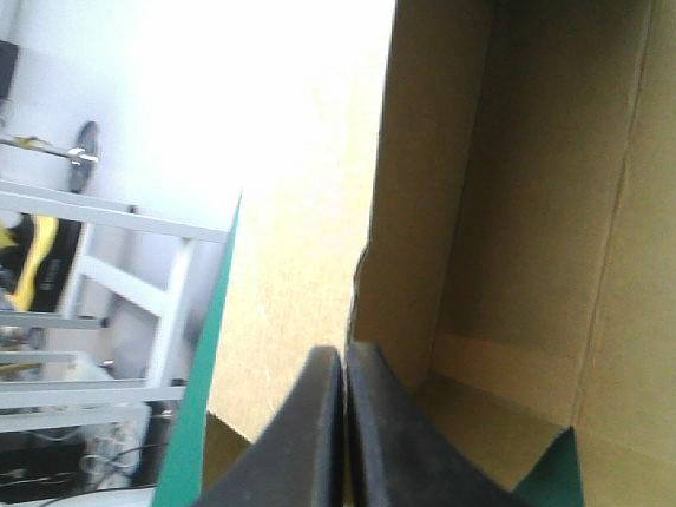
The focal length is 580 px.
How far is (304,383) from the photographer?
0.10 m

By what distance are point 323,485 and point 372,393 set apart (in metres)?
0.02

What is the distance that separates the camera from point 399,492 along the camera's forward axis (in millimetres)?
69

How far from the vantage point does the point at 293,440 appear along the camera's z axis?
3.23 inches

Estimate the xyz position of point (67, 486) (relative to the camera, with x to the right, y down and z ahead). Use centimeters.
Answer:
(-116.1, 100.2, 256.5)

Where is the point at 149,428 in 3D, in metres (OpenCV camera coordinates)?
(-0.721, 0.669, 2.264)

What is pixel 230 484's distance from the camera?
0.07 meters

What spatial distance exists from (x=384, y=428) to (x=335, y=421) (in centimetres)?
1.3

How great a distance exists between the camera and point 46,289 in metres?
3.35

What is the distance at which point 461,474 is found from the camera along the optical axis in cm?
7.4

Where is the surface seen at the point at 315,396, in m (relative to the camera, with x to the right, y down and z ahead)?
(-0.004, 0.023, 0.094)

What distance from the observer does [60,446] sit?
2.62 metres

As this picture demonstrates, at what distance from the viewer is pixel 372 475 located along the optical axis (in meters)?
0.08

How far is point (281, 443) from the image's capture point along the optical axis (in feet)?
0.27
